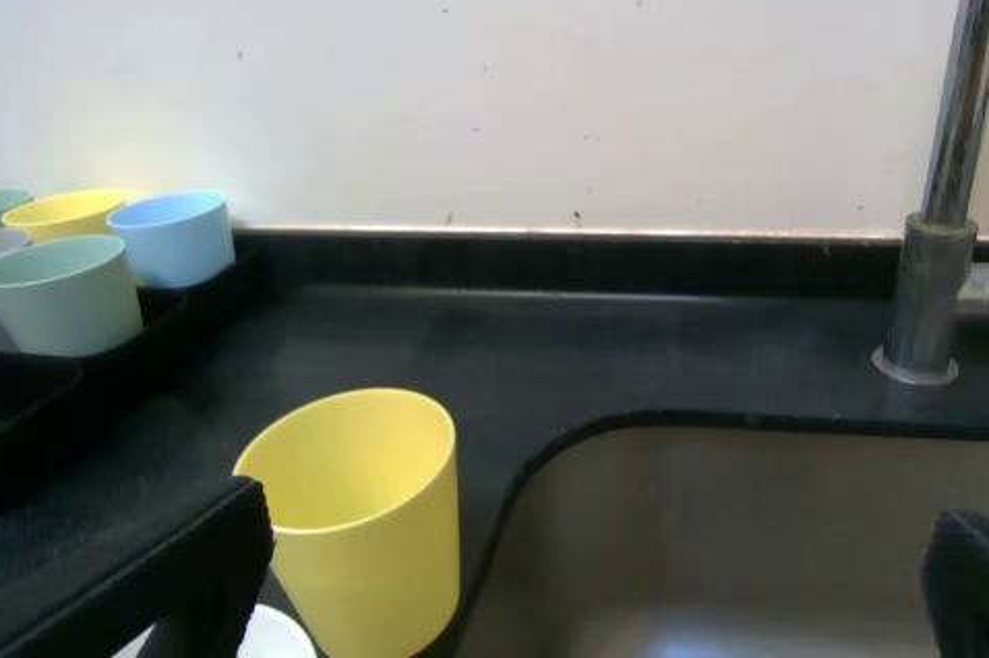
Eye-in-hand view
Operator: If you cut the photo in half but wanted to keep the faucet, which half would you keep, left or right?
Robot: right
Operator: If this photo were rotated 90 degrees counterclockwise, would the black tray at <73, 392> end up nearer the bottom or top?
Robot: bottom
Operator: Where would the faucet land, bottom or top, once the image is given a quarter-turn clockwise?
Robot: bottom
